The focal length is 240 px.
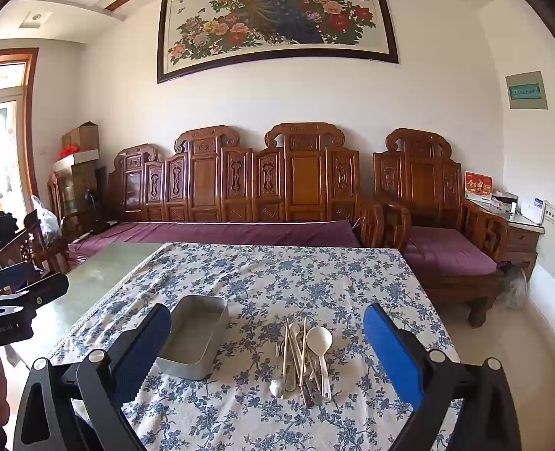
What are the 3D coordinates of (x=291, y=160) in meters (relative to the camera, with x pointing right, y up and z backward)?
(0.095, 0.421, -1.496)

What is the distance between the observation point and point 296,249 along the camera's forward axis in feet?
2.888

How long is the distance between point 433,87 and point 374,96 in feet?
1.634

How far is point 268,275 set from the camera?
71.7 centimetres

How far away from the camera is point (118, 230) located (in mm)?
1550

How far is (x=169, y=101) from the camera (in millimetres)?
1539

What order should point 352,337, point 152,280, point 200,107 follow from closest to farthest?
point 352,337 < point 152,280 < point 200,107

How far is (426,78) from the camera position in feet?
3.859

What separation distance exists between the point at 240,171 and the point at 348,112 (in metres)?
0.840

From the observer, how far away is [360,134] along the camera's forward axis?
1.422m

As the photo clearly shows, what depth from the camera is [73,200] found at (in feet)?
4.784

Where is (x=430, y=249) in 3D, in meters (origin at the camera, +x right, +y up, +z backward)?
(0.768, -0.105, -0.995)

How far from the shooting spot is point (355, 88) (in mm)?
1329

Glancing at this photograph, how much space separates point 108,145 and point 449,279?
9.008 ft

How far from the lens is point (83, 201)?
60.46 inches

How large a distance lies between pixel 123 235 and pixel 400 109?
2.135m

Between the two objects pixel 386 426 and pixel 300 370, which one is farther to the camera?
pixel 300 370

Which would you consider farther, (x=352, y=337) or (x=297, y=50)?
(x=297, y=50)

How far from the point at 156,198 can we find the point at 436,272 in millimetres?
1924

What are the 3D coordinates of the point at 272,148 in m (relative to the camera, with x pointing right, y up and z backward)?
(-0.029, 0.512, -1.511)

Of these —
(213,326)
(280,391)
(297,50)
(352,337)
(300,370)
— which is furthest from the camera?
(297,50)

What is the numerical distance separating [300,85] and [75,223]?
2.021 meters

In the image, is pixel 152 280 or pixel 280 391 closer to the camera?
pixel 280 391
